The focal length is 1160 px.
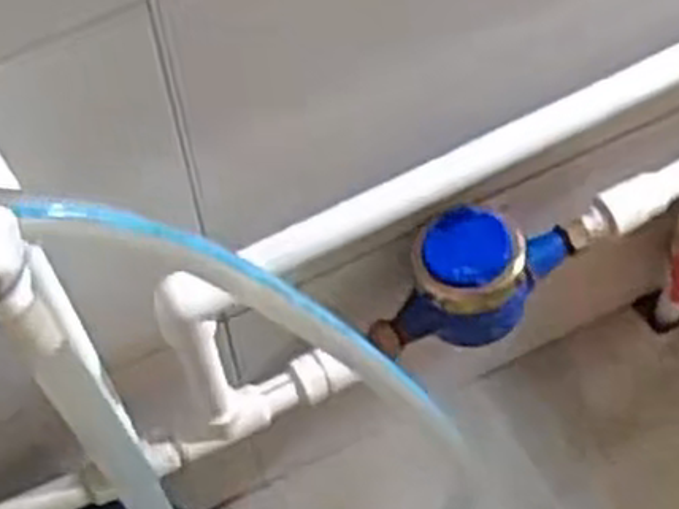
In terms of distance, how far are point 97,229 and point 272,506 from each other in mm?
527

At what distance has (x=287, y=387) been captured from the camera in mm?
812

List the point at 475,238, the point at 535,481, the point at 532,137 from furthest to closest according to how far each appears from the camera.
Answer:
the point at 535,481 → the point at 475,238 → the point at 532,137

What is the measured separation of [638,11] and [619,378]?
379mm

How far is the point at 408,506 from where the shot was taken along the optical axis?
101.7cm

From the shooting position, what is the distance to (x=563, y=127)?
0.731 meters

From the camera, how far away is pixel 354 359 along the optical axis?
27.13 inches

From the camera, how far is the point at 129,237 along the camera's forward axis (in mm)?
543

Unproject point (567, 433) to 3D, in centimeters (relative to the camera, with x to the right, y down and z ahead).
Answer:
(20.1, 15.8, 102.2)

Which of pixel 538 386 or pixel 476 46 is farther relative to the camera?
pixel 538 386

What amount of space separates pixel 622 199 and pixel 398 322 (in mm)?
185

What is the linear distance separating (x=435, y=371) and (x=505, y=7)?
0.409 meters

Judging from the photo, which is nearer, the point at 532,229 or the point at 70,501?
the point at 70,501

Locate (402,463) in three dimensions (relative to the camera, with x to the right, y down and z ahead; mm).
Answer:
(55, 185, 1015)

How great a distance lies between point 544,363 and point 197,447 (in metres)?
0.395

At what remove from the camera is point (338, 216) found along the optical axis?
687mm

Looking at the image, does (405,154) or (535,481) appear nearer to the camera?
(405,154)

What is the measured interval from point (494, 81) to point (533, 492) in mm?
385

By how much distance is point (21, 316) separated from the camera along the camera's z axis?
49.1 centimetres

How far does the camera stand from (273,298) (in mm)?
623

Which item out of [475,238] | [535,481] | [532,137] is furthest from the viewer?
[535,481]

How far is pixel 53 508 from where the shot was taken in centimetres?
77.4

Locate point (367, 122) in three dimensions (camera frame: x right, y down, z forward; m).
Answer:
(0.019, -0.089, 0.801)
